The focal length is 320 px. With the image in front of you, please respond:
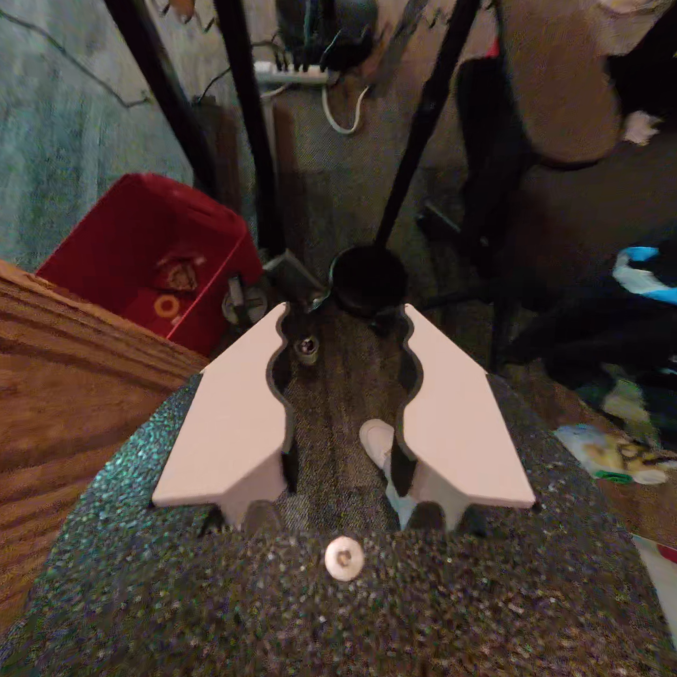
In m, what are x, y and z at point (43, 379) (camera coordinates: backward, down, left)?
(-0.173, 0.021, 0.156)

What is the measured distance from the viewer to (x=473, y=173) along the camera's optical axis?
479mm

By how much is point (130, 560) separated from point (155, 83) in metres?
0.977

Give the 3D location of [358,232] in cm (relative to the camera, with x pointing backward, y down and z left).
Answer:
(-103.2, -34.8, -6.8)

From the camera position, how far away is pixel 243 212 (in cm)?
102.4

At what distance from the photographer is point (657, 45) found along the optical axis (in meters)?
0.749

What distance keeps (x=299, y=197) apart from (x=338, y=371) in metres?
0.588

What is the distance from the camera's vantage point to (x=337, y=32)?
3.678 ft

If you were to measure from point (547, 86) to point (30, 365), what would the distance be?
442 mm

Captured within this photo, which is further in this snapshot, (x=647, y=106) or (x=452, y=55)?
(x=647, y=106)

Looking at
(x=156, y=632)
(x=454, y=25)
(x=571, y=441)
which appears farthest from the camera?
(x=571, y=441)

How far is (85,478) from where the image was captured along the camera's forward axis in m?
0.194

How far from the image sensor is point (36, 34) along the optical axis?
1.136 m

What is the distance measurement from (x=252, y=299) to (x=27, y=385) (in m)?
0.522

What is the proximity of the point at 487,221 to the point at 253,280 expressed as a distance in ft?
2.164

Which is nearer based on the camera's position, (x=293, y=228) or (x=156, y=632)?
(x=156, y=632)

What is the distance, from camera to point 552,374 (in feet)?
1.277

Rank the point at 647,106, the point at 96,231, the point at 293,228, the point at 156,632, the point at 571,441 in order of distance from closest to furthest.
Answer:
the point at 156,632 < the point at 571,441 < the point at 647,106 < the point at 96,231 < the point at 293,228

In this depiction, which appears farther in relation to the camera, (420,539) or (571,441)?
(571,441)

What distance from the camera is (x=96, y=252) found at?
0.749 metres

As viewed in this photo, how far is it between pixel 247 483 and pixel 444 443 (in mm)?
44

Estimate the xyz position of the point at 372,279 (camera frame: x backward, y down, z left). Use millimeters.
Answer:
(-965, -181, -106)

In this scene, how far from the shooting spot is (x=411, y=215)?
3.460 ft
